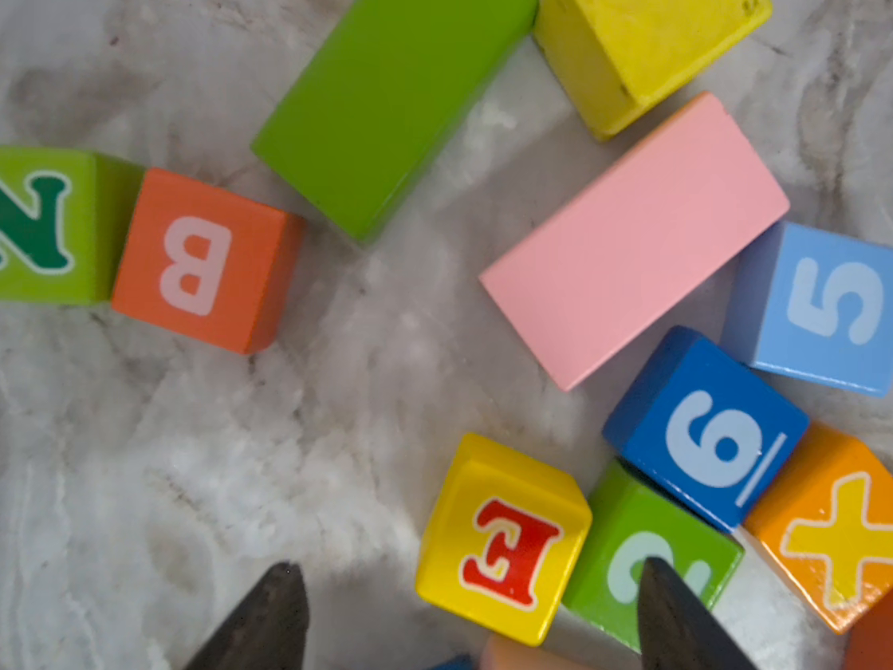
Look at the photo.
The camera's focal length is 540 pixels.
If the image were rotated 90 degrees counterclockwise, would the cube seen at (x=824, y=289) be above or below the block seen at (x=686, y=199)?
[1] above
[2] below
Answer: 1
Suppose the block seen at (x=686, y=199) and the cube seen at (x=824, y=289) trade spots. Would the block seen at (x=686, y=199) then be the one farther left in the image?
[1] yes
[2] no
Answer: 2
